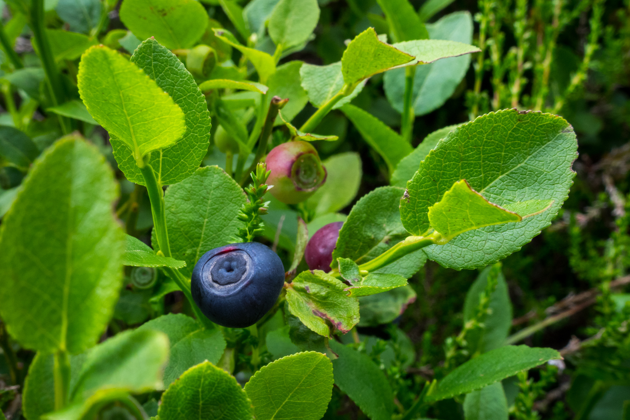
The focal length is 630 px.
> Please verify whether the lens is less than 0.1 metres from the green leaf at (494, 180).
yes
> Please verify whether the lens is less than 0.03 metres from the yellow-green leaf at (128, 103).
no
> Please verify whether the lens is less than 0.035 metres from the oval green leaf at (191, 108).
no
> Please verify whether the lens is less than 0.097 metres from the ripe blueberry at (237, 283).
yes
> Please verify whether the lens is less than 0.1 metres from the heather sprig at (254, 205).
yes
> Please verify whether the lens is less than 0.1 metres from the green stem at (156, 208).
yes
